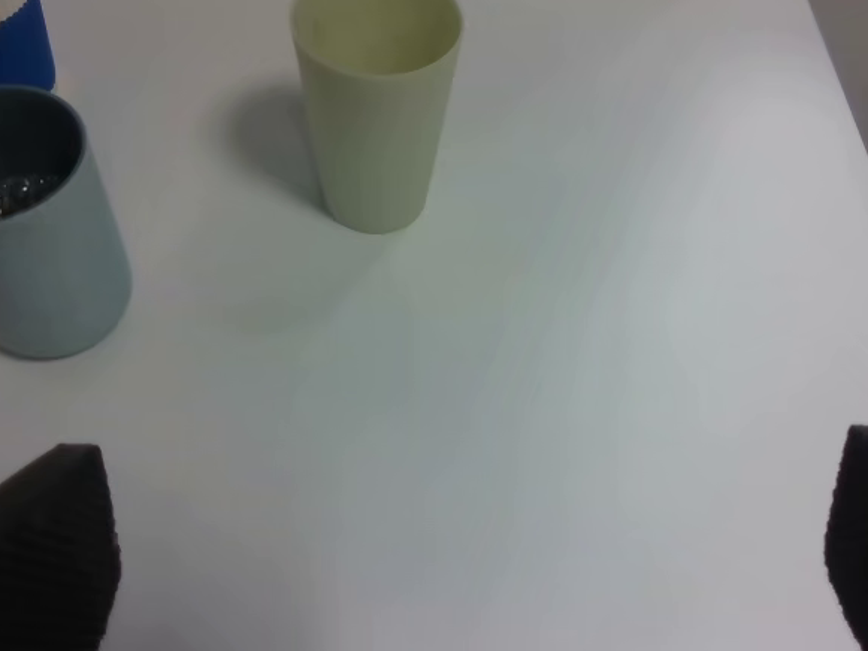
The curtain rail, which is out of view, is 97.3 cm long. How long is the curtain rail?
The curtain rail is 97.3 cm long.
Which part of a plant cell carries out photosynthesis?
Photosynthesis takes place in the chloroplasts.
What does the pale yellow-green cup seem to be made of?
Plastic
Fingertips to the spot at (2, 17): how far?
39.4 centimeters
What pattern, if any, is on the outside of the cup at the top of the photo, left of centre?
None, it's plain
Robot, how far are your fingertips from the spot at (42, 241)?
25.9 centimeters
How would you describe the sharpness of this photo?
Slightly soft
